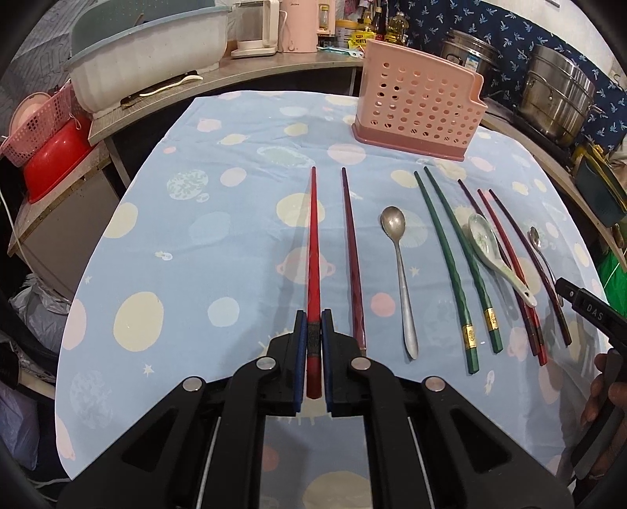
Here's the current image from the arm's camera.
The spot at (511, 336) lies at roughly 154 millimetres from the camera.
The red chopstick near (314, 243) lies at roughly 180 millimetres from the camera.
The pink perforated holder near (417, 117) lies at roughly 260 millimetres from the camera.
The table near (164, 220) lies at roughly 209 millimetres from the camera.
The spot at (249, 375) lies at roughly 72 millimetres from the camera.
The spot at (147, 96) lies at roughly 334 millimetres from the camera.
